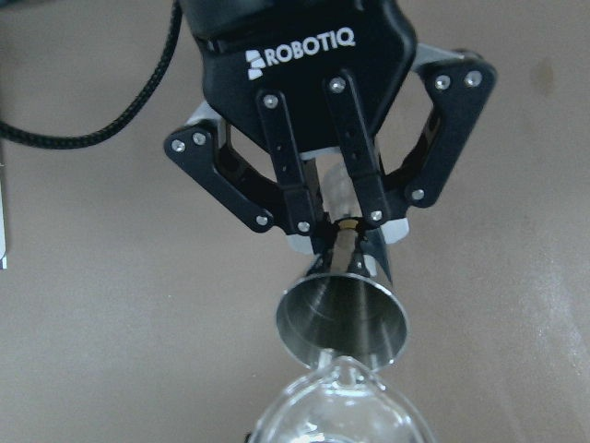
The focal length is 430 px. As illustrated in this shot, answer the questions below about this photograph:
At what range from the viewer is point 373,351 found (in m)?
0.16

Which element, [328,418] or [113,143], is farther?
[113,143]

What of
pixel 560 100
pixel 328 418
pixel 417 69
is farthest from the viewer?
pixel 560 100

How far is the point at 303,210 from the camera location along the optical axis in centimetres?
18.1

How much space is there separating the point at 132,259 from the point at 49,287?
97 mm

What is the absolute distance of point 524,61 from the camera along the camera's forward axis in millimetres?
334

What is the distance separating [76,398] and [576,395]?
0.46 metres

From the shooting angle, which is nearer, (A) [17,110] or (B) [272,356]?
(B) [272,356]

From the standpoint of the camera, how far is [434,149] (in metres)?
0.16

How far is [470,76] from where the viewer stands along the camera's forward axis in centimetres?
14.5

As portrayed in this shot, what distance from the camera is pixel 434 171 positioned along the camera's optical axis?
0.16 m

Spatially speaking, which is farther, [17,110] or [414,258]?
[17,110]

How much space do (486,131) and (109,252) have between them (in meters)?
0.36

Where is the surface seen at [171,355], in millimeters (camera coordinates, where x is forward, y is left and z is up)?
(408, 120, -130)

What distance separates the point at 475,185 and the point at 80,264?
14.63 inches

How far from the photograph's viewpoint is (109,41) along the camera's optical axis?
39.7 cm

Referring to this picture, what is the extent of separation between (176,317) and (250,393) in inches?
3.88

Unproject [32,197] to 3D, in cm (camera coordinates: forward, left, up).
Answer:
(42.4, 26.2, 2.3)

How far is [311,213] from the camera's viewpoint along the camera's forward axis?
182 mm

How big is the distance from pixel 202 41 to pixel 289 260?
0.25 meters

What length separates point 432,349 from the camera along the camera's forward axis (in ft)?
1.19

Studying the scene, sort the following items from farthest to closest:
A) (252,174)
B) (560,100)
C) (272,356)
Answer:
(272,356), (560,100), (252,174)

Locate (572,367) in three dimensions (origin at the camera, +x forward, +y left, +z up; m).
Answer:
(0.343, -0.224, -0.119)
